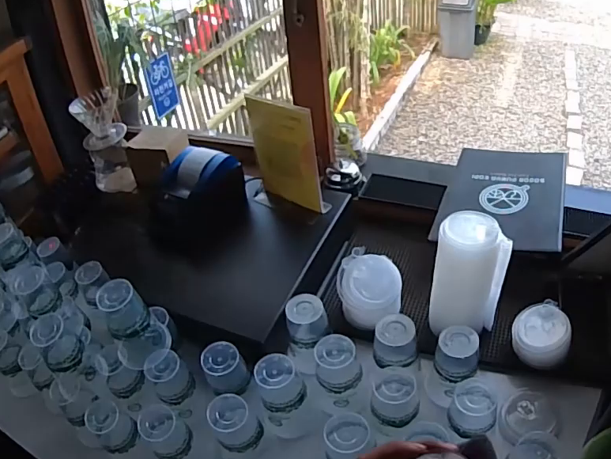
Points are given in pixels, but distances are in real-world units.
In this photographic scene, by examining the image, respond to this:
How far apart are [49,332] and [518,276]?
75.7cm

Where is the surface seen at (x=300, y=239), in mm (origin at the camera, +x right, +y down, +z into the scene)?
(-9, 19, 951)

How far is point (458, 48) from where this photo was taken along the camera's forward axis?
434.1 cm

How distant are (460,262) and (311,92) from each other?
48.2 cm

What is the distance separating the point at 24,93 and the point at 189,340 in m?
0.716

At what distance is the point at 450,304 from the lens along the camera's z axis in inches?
28.29

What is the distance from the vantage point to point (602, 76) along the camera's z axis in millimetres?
3846

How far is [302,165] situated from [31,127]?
2.366 ft

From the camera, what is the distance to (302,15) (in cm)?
84.9

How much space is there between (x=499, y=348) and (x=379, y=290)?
8.66 inches

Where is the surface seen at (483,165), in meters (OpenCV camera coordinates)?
(0.383, -0.139, 0.999)

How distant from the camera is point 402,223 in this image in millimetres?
961

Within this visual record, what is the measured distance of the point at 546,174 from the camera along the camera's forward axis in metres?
0.910

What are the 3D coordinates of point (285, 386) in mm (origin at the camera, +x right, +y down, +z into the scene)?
(-32, 212, 640)

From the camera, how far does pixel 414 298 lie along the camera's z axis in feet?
2.699

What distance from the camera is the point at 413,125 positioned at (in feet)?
11.276

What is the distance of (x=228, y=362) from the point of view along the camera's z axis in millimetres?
661
